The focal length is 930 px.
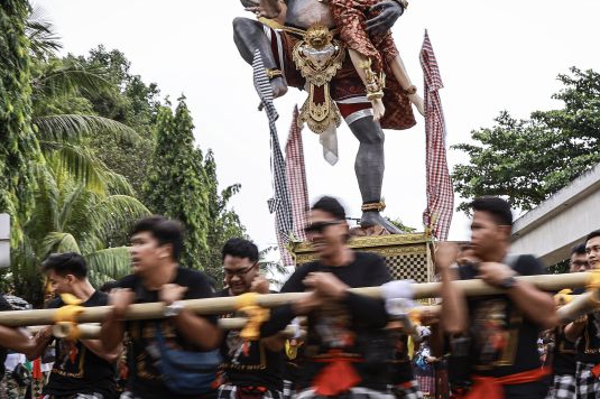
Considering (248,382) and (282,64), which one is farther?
(282,64)

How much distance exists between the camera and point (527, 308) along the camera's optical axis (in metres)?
4.28

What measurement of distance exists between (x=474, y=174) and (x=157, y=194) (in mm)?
11145

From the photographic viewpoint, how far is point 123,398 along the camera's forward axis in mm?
5254

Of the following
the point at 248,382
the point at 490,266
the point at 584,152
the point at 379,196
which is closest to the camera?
the point at 490,266

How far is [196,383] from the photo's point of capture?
16.4 feet

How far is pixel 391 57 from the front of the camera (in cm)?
1026

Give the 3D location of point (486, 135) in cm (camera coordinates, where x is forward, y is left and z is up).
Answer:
(3344, -675, 234)

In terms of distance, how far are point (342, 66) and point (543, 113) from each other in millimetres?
23687

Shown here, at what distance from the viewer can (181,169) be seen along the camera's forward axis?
31854 millimetres

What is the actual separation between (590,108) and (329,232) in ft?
91.1

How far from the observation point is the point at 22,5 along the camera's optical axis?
16108 millimetres

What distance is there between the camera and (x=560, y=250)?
808 inches

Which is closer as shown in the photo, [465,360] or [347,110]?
[465,360]

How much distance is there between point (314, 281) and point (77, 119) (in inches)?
742

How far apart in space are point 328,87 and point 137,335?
5.59m

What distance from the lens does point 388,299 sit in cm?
453

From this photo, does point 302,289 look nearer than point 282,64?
Yes

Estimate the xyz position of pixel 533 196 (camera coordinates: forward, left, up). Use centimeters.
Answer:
(3188, -806, 9)

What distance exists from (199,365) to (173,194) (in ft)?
89.3

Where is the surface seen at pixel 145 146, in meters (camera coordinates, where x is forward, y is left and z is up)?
(36.92, 6.07, 2.10)

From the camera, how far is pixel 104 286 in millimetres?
6847

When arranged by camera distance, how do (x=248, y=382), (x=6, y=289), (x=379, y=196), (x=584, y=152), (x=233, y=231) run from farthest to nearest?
(x=233, y=231) → (x=584, y=152) → (x=6, y=289) → (x=379, y=196) → (x=248, y=382)
